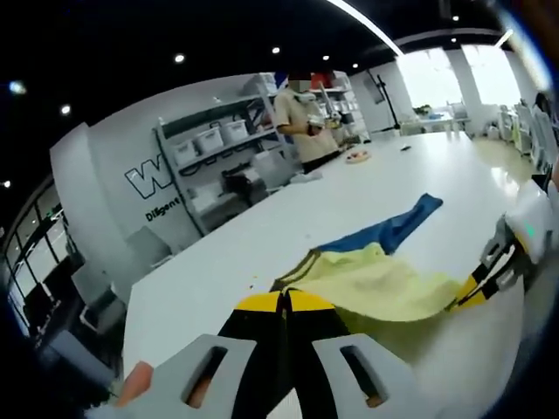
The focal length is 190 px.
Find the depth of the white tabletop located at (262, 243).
Approximately 0.6m
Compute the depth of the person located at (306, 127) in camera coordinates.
Approximately 1.3m
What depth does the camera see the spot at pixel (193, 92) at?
Approximately 2.2m
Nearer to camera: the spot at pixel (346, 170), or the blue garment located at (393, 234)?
The blue garment located at (393, 234)
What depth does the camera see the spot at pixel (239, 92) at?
Approximately 2.7m
